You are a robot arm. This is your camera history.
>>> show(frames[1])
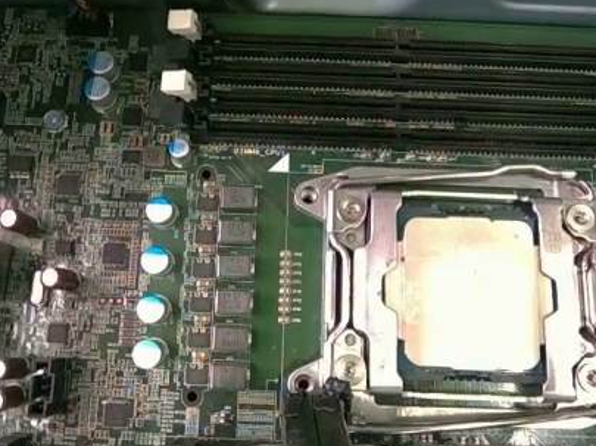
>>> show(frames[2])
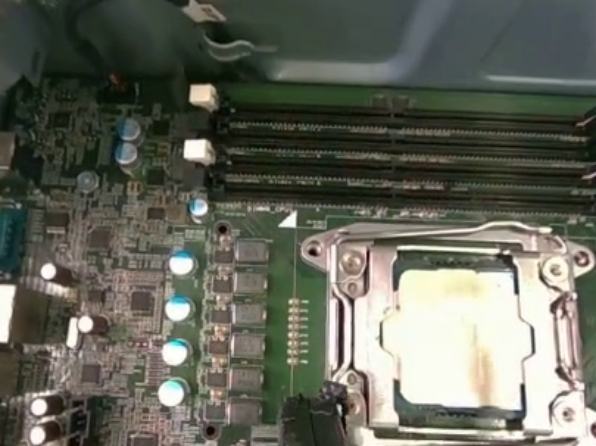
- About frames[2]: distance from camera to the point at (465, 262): 20.3 cm.
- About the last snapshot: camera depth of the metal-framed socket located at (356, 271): 20.1 cm.
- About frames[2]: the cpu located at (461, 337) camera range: 19.5 cm.
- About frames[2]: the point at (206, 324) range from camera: 19.9 cm.
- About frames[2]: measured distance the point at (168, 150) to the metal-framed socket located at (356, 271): 8.1 cm.
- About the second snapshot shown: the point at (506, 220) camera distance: 21.0 cm.
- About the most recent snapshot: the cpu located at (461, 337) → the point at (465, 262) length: 2.6 cm.
